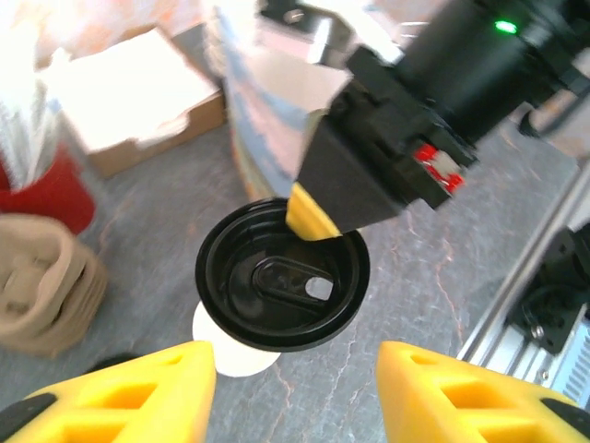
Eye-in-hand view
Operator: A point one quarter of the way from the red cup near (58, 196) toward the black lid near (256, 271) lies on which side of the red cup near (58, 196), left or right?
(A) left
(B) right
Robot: (B) right
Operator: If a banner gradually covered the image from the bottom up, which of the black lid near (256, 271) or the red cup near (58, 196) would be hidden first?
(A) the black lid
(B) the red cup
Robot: (A) the black lid
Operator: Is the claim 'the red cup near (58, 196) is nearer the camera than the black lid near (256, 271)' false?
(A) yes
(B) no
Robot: (A) yes
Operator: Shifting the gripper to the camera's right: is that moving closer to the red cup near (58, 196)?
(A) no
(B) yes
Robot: (A) no
